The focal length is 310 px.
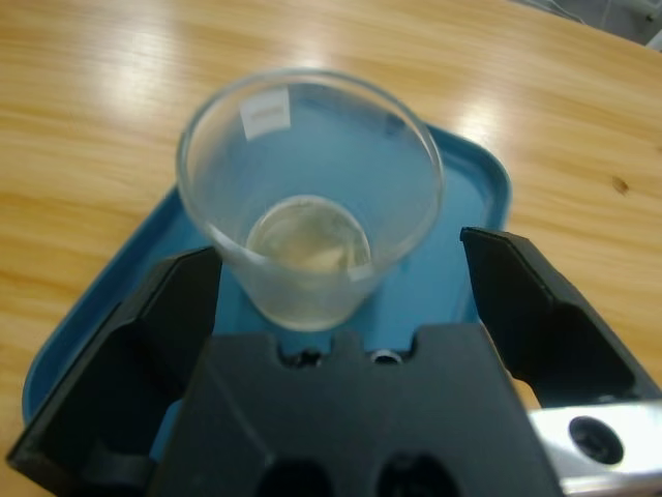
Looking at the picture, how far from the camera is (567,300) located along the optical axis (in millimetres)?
71

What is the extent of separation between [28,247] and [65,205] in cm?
2.7

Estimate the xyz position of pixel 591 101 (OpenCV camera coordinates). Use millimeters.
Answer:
(213, -140, 253)

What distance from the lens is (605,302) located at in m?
0.178

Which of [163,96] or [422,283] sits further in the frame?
[163,96]

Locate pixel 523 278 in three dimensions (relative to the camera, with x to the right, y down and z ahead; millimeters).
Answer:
(50, 3, 83)

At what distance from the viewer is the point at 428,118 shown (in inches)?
8.65

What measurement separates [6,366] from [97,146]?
123 millimetres

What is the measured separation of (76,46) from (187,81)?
0.088m

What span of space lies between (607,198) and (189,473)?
0.918 ft

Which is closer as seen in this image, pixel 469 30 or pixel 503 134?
pixel 503 134

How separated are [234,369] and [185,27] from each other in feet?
0.919

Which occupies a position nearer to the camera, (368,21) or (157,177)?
(157,177)

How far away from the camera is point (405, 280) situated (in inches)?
6.58

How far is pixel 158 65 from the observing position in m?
0.208

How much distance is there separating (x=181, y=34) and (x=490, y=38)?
25.7 centimetres

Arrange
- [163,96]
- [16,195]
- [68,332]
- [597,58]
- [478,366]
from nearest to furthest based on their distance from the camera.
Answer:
[478,366]
[68,332]
[16,195]
[163,96]
[597,58]

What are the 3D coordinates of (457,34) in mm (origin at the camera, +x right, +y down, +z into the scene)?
(104, -204, 265)

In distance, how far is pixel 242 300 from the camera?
152mm

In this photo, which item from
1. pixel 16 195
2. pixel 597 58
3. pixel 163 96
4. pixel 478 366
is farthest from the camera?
pixel 597 58

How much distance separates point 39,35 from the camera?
0.681 ft

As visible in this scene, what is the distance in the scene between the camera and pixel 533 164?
0.215m

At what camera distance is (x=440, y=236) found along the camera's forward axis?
0.593ft
